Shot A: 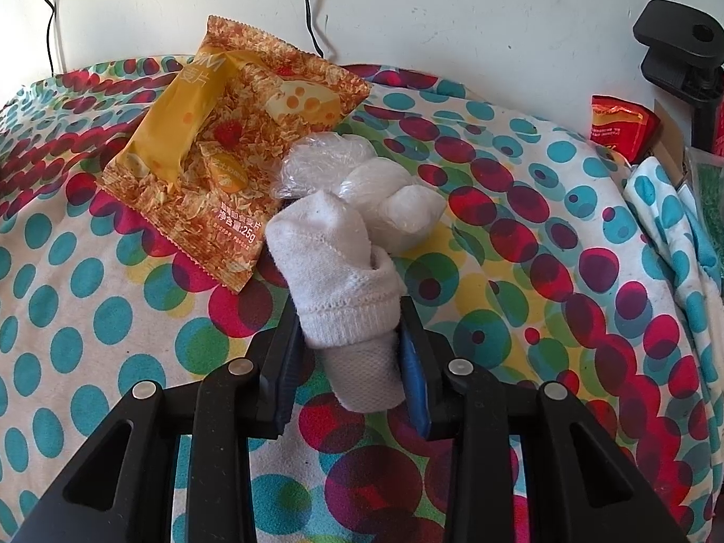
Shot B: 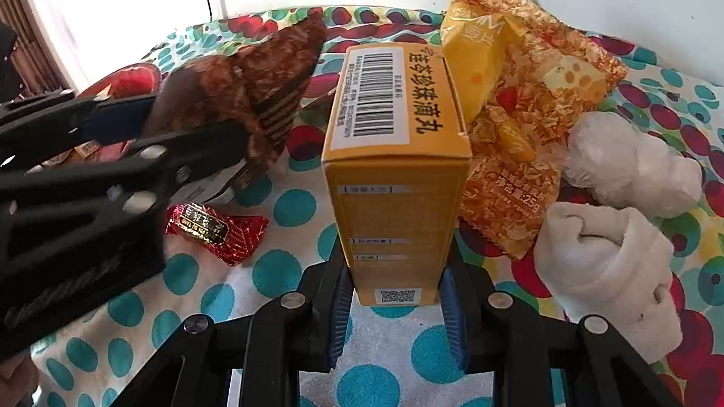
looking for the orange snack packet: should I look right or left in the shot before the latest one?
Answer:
left
